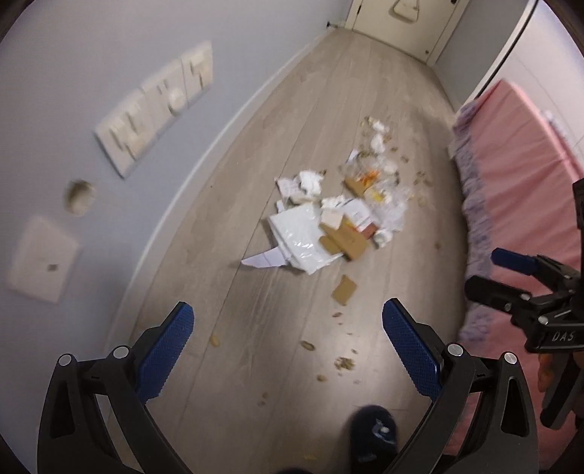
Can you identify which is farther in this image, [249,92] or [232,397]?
[249,92]

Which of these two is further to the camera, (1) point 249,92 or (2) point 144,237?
(1) point 249,92

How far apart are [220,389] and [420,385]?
1.380ft

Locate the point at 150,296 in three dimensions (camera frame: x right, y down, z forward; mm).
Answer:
(-293, 122, 409)

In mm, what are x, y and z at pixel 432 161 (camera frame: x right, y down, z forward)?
(531, -286, 735)

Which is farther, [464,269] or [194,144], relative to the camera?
[464,269]

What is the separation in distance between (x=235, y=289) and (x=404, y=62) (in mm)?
1951

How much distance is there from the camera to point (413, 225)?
1.932 feet

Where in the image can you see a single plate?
(44,256)

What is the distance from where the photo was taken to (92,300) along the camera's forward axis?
24.1 cm

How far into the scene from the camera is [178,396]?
1.108ft

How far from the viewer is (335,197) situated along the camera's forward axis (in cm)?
56.6

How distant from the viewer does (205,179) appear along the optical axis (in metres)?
0.515

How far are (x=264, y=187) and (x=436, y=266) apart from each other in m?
0.503

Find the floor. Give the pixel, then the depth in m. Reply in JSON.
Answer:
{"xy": [251, 332], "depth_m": 0.421}

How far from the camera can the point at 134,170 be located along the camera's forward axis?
0.887ft

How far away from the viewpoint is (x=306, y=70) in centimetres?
85.1

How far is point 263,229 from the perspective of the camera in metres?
0.508

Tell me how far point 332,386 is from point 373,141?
0.711m
